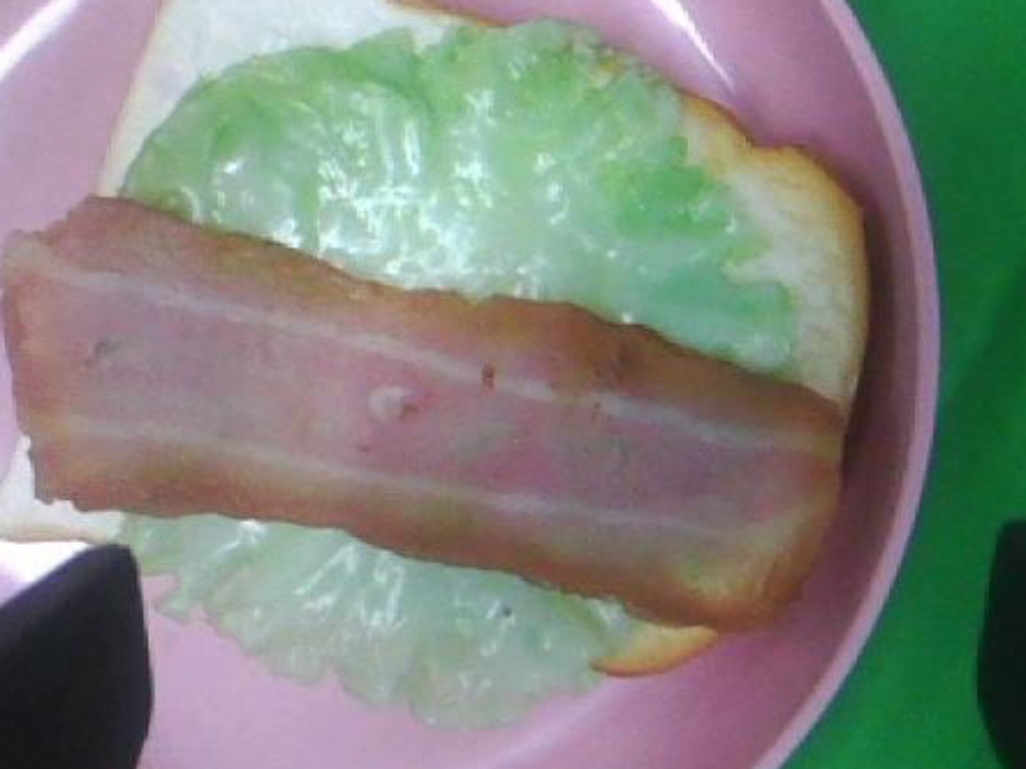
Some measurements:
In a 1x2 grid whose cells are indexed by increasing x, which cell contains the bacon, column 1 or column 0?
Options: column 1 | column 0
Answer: column 0
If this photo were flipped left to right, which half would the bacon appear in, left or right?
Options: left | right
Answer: right
